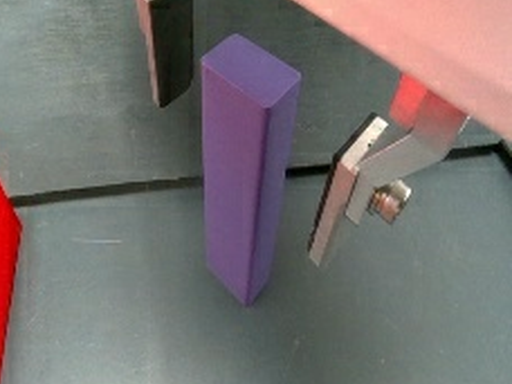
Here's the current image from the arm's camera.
<question>What width must the gripper clear to close on the block at (250, 95), in m?</question>
<answer>About 0.034 m</answer>
<question>Give me the range from the camera to the block at (250, 95). (in m)</question>
<answer>About 0.118 m</answer>
